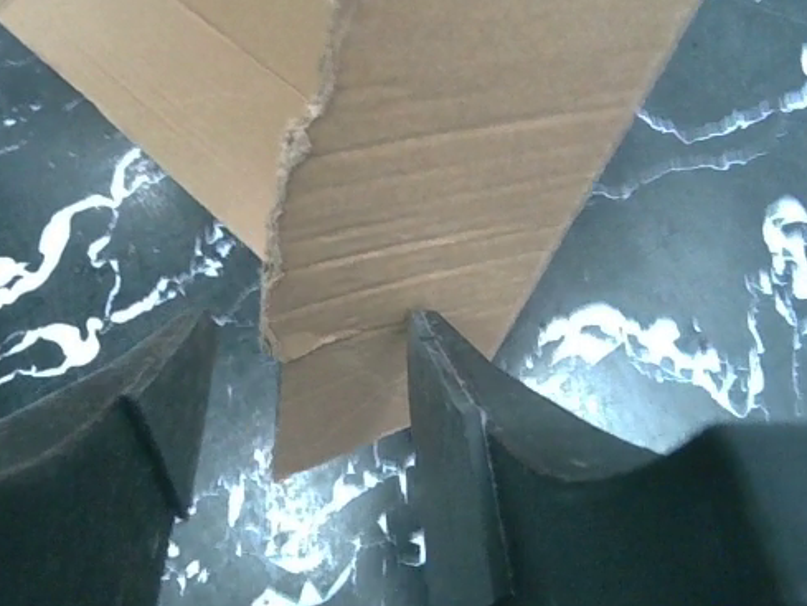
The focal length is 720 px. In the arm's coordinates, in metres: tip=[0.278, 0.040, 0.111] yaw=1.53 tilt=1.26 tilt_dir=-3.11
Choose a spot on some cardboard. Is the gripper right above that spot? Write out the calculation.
Cardboard: at (363, 20)
Where the gripper would land: (305, 326)
Gap right in the picture ≈ 0.025 m
Gap up in the picture ≈ 0.025 m
Picture right, in the arm's axes = (cos(yaw), sin(yaw)) = (cos(1.53), sin(1.53)) = (0.041, 0.999)
Picture up, in the arm's axes = (-sin(yaw), cos(yaw)) = (-0.999, 0.041)
Move = gap right · picture right + gap up · picture up = 0.025 · (0.041, 0.999) + 0.025 · (-0.999, 0.041) = (-0.024, 0.026) m
Target = tip + move = (0.278, 0.040) + (-0.024, 0.026) = (0.254, 0.066) m
Length of the move = √((-0.024)² + 0.026²) = 0.035 m
Lined up (within 0.02 m)? 0.035 ≥ 0.02, so no
